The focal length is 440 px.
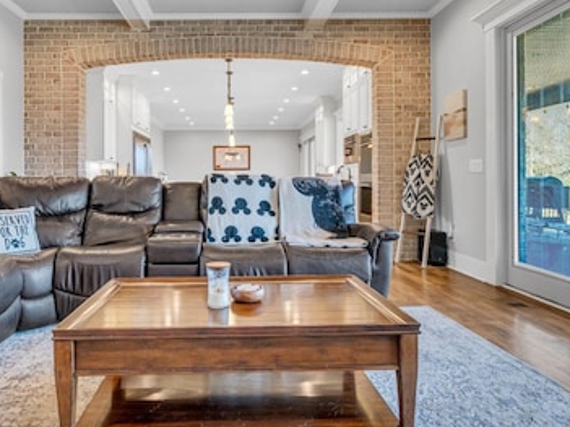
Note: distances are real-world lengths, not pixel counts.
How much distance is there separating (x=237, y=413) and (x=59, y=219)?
227cm

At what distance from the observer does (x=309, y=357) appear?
1.49m

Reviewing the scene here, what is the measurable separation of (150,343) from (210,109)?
31.5 feet

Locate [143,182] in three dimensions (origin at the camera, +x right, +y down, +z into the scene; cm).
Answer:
(-115, -25, 340)

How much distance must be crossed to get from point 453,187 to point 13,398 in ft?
13.8

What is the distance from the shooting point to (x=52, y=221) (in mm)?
3078

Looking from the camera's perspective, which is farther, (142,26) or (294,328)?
(142,26)

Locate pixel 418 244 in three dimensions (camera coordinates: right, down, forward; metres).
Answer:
(1.41, 0.31, 5.15)

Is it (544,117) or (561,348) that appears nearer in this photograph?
(561,348)

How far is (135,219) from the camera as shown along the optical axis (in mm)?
3262

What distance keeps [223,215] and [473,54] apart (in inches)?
113

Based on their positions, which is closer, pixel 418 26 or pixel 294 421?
pixel 294 421

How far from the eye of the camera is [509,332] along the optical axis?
2919mm

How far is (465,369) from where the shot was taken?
231 cm

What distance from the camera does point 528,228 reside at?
394 cm

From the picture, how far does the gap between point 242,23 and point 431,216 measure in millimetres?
2967

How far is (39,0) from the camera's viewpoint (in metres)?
4.09

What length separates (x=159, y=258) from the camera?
2787 mm

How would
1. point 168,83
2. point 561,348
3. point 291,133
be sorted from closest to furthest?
point 561,348 < point 168,83 < point 291,133

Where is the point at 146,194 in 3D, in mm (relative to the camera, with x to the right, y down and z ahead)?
(-1112, -160, 3373)

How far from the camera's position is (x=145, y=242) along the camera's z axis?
299 centimetres

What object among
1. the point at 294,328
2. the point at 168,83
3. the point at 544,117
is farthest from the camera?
the point at 168,83

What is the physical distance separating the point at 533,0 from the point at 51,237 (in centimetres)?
399
